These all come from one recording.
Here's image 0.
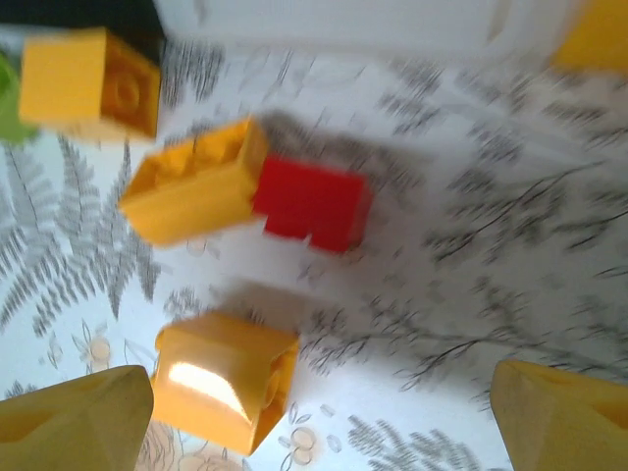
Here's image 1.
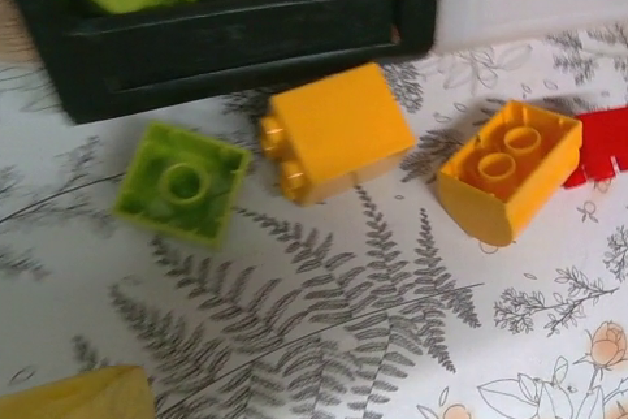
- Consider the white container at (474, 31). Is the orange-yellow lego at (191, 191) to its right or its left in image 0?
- left
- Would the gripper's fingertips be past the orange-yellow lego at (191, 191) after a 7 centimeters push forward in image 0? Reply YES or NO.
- YES
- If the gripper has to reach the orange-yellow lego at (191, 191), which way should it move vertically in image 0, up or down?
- up
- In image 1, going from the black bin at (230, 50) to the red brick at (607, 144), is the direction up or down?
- down
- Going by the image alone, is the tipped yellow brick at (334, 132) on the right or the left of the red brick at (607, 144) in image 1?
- left
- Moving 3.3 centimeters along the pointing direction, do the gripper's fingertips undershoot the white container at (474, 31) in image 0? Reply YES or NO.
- YES
